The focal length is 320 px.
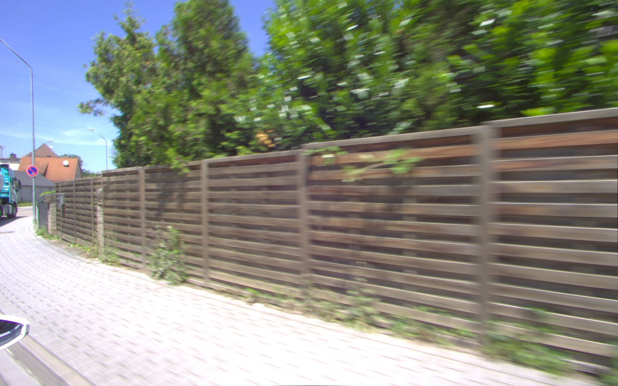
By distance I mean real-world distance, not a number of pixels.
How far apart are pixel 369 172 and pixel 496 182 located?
3.45 ft

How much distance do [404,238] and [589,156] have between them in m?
1.43

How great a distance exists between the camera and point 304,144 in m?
4.22

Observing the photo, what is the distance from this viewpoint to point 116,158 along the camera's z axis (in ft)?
23.1

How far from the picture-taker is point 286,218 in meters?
3.72

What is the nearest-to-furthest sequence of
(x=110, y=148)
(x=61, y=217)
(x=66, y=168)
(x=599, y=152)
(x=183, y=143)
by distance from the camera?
1. (x=599, y=152)
2. (x=183, y=143)
3. (x=110, y=148)
4. (x=61, y=217)
5. (x=66, y=168)

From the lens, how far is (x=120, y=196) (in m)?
6.15

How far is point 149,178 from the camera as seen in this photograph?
551 centimetres

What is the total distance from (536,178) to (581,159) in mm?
281

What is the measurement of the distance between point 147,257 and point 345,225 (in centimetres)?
408

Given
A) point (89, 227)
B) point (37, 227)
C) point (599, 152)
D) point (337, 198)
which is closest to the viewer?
point (599, 152)

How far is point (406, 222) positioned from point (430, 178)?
1.44 feet

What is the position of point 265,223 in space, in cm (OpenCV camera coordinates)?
(-55, 29, 389)

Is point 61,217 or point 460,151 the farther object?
point 61,217

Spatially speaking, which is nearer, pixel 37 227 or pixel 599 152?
pixel 599 152

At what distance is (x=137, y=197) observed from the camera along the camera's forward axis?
5784 mm

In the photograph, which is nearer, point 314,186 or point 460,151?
point 460,151

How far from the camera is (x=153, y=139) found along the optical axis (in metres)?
5.08

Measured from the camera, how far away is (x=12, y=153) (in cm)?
7027

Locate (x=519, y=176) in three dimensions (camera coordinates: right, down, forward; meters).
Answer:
(1.59, -0.16, 2.40)

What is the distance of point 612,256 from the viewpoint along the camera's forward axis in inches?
83.6

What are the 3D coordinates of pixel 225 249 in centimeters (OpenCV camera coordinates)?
(-115, 66, 435)

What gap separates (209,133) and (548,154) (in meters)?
4.00
